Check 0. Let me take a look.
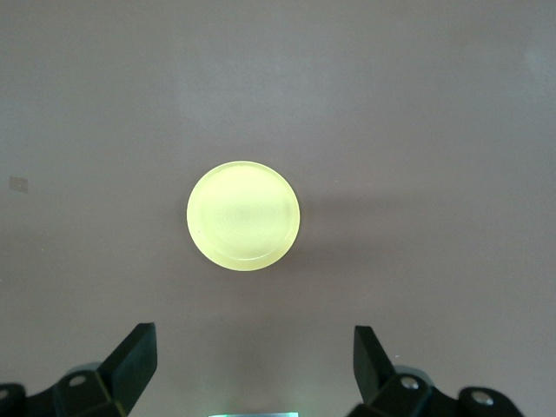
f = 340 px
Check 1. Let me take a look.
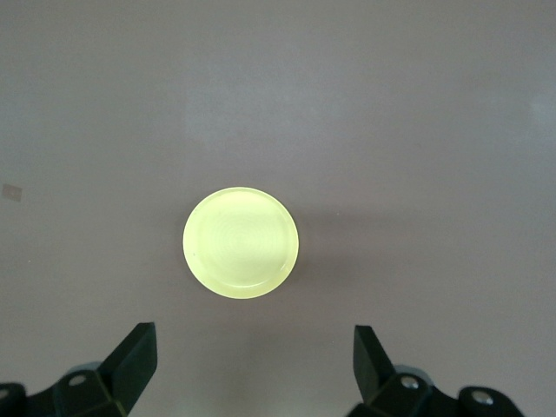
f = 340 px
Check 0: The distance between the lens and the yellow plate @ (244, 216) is 565 millimetres.
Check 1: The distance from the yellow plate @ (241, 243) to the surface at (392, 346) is 324 millimetres.
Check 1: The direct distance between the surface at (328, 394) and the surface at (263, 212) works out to 356 millimetres.
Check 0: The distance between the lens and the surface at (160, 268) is 589 millimetres.
